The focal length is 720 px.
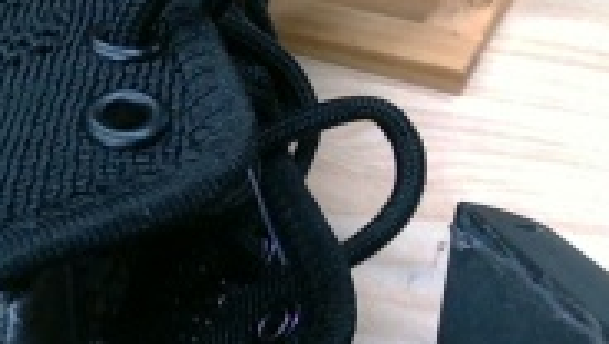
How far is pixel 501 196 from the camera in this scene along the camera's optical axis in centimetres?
21.5

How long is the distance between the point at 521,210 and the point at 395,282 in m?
0.04

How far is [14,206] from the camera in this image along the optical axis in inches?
3.00

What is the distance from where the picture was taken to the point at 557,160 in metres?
0.23

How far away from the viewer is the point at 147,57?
90 millimetres

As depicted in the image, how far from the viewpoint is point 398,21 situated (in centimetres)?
25.9

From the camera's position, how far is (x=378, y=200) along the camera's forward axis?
214 millimetres

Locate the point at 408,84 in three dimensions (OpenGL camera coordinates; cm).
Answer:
(3.3, 2.8, -24.9)

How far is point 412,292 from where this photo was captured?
7.58 inches

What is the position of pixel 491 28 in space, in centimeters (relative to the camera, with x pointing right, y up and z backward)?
(6.2, 4.8, -26.0)

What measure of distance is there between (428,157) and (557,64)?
61mm

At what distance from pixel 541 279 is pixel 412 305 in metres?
0.11

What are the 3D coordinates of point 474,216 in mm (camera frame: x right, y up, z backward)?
(22, -6, -100)

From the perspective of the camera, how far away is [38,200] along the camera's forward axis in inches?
3.02

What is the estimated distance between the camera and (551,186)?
0.22 m
